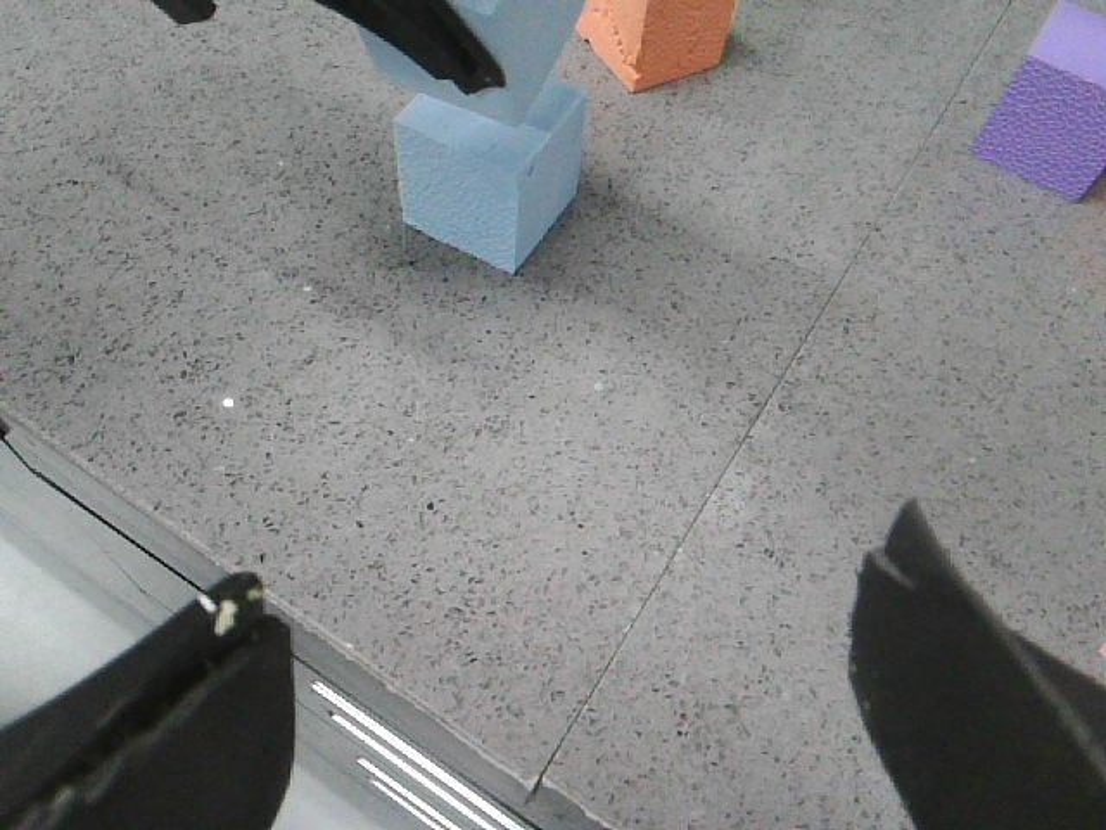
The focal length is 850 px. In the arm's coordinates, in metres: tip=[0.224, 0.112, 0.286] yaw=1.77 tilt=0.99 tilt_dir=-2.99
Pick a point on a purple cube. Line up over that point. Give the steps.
Purple cube: at (1042, 134)
Where the gripper would land: below the picture
Error right in the picture: about 0.249 m
Error up in the picture: about 0.311 m
Picture right, in the arm's axes = (cos(yaw), sin(yaw)) = (cos(1.77), sin(1.77)) = (-0.198, 0.980)
Picture up, in the arm's axes = (-sin(yaw), cos(yaw)) = (-0.980, -0.198)
Move = error right * picture right + error up * picture up = 0.249 * (-0.198, 0.980) + 0.311 * (-0.980, -0.198) = (-0.354, 0.182) m
Target = tip + move = (0.224, 0.112) + (-0.354, 0.182) = (-0.130, 0.294) m
Distance to move = sqrt((-0.354)^2 + 0.182^2) = 0.398 m
Lined up before moving (within 0.02 m)? 0.398 >= 0.02, so no
